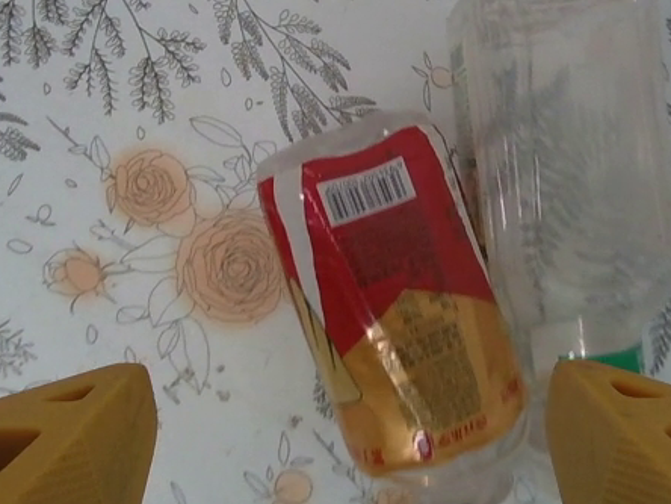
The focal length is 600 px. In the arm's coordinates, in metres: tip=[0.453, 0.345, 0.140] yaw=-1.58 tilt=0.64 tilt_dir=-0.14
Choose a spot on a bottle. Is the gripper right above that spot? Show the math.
Bottle: pixel (404, 330)
Where the gripper would land: (328, 346)
Offset right in the image ≈ 0.020 m
Offset up in the image ≈ 0.004 m
Image right, in the arm's axes = (cos(yaw), sin(yaw)) = (cos(-1.58), sin(-1.58)) = (-0.009, -1.000)
Image up, in the arm's axes = (-sin(yaw), cos(yaw)) = (1.000, -0.009)
Move = offset right × image right + offset up × image up = 0.020 × (-0.009, -1.000) + 0.004 × (1.000, -0.009) = (0.004, -0.020) m
Goal = tip + move = (0.453, 0.345) + (0.004, -0.020) = (0.457, 0.325) m
Distance to move = √(0.004² + (-0.020)²) = 0.02040 m
Lined up (within 0.02 m)? 0.02040 ≥ 0.02, so no
